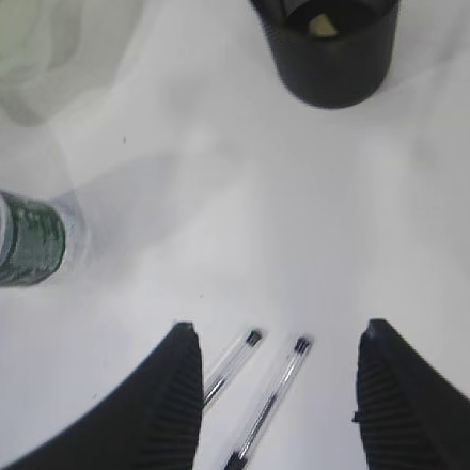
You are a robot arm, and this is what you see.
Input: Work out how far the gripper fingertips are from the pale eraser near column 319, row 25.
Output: ~0.285 m.
